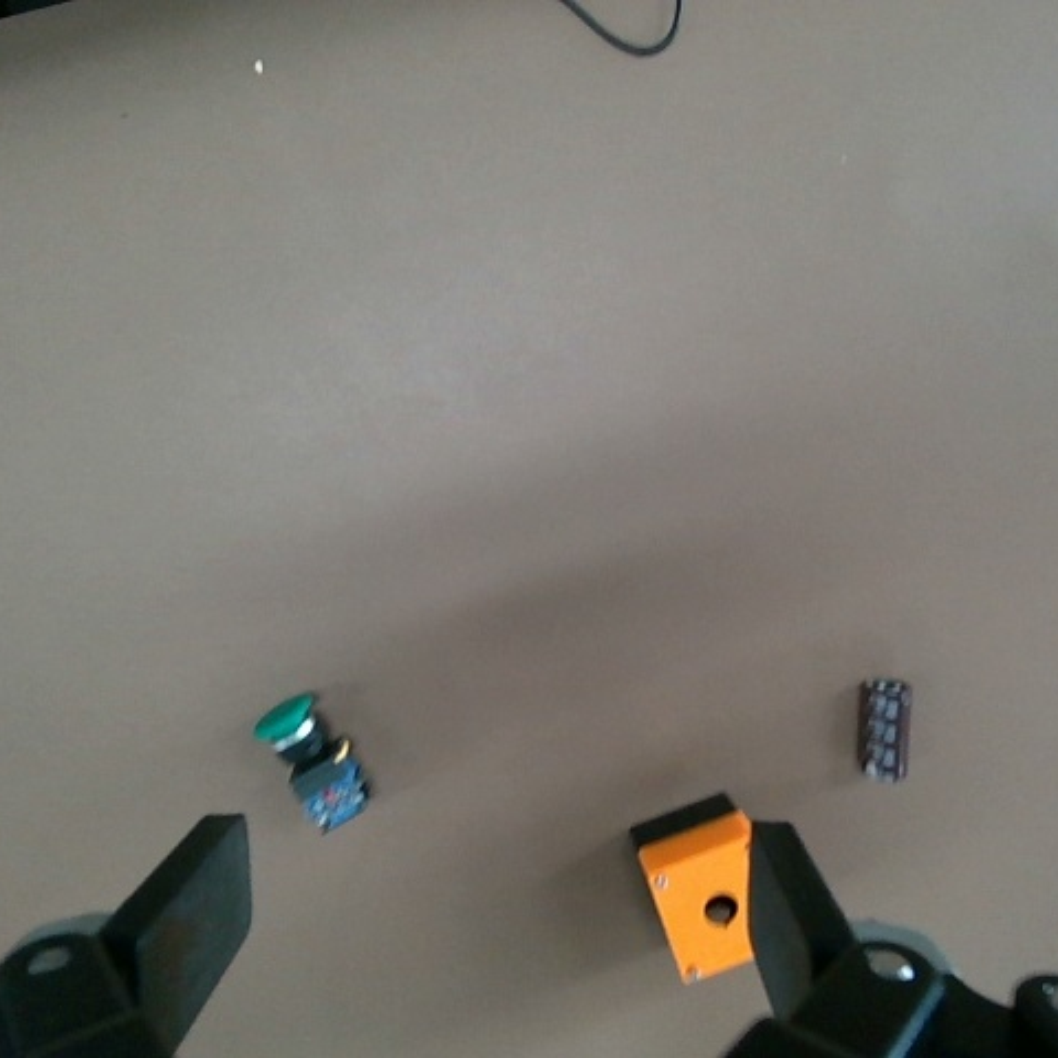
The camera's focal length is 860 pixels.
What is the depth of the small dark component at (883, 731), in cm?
57.9
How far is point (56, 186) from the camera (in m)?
0.479
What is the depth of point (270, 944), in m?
0.554
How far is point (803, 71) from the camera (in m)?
0.517
